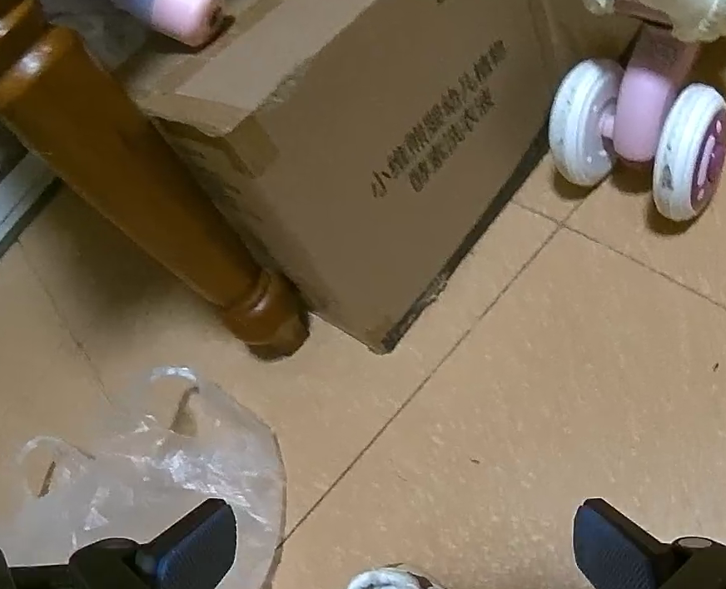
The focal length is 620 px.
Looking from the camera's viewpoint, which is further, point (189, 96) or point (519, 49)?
point (519, 49)

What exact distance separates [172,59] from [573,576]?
0.568 m

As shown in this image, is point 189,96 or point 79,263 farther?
point 79,263

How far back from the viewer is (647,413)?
49.1cm

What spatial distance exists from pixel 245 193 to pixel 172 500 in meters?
0.285

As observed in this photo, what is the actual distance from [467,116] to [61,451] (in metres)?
0.598

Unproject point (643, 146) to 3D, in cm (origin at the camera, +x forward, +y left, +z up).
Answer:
(54.6, -26.6, 14.8)

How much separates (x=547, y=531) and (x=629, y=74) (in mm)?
429

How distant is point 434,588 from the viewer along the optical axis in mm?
435

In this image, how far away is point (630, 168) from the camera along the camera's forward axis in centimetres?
64.5

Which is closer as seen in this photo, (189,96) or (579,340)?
(189,96)

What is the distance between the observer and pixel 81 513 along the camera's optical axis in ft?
1.689

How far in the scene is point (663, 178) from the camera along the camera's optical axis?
51.0 cm

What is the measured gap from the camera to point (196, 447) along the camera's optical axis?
57.1 centimetres

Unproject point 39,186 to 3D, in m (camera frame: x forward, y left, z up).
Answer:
(1.195, 0.690, 0.243)

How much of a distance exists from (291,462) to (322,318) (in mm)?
168

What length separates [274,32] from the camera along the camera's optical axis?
477mm

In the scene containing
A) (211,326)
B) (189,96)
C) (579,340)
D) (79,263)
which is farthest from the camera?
(79,263)

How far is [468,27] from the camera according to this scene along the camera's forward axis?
0.530 m

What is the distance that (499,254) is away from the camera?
0.648 meters

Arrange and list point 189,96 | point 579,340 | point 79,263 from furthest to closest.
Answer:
point 79,263 > point 579,340 > point 189,96

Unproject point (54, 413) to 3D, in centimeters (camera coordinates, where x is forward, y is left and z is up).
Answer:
(80.7, 44.5, -15.9)

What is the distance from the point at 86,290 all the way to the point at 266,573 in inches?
23.31
